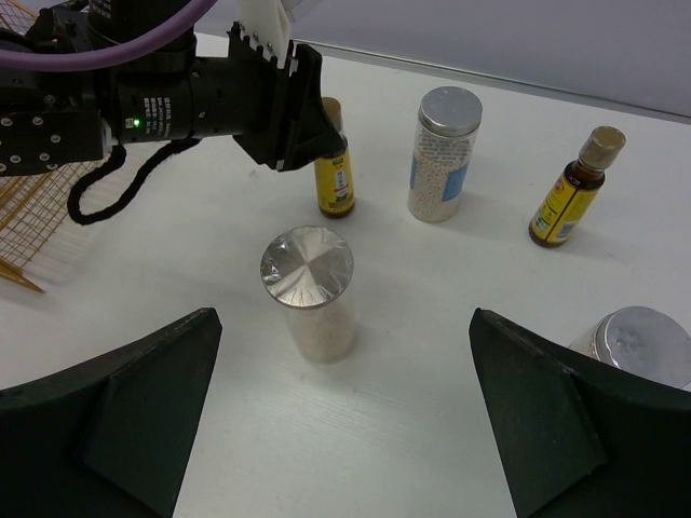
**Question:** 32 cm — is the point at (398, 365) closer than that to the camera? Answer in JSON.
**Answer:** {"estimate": false}

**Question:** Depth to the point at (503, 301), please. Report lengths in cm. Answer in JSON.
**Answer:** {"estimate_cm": 44.6}

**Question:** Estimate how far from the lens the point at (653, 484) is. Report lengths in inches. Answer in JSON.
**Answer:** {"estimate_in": 2.4}

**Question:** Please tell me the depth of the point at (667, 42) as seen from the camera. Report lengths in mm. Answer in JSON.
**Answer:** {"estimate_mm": 520}

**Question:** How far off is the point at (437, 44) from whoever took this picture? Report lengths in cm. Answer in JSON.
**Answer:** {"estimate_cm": 63.3}

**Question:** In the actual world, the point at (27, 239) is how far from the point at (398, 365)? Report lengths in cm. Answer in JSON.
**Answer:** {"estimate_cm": 47.3}

